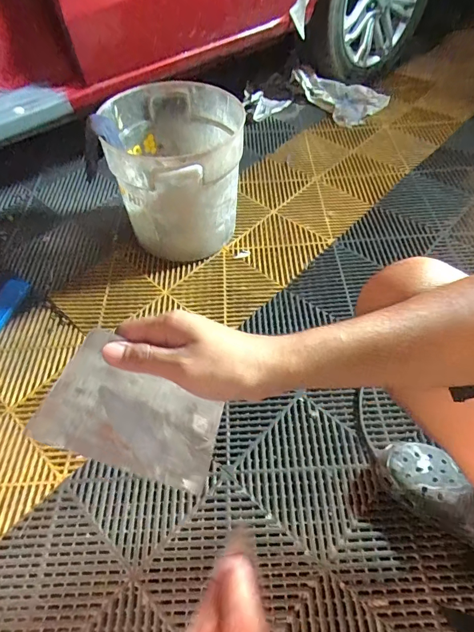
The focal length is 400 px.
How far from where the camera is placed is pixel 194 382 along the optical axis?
27.6cm

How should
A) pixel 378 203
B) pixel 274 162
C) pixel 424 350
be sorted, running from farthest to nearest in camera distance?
1. pixel 274 162
2. pixel 378 203
3. pixel 424 350

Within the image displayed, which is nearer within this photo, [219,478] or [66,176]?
[219,478]

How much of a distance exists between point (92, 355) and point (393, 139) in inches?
46.58

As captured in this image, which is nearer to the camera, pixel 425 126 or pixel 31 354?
pixel 31 354

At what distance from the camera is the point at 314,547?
597mm

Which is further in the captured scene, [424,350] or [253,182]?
[253,182]

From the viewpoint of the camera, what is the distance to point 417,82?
1.35 metres

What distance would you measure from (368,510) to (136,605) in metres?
0.37

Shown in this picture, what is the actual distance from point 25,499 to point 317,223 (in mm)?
851

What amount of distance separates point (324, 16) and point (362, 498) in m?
1.12

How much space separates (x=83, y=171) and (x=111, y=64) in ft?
2.57

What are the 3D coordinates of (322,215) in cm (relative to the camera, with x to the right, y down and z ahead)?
(22.2, -26.0, 103.1)

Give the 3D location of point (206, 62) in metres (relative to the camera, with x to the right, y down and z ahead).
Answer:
(-0.081, -0.672, 1.052)

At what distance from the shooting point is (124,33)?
139.2 centimetres

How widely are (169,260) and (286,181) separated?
43.4 centimetres

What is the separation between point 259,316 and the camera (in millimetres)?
865

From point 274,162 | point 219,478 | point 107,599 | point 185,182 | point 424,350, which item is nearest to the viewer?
point 424,350

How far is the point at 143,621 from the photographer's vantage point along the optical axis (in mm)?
545

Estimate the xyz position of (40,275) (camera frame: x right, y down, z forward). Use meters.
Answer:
(-0.453, -0.094, 0.918)

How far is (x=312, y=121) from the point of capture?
126.8cm

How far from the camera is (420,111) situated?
1304 mm

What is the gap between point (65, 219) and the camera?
1030 mm
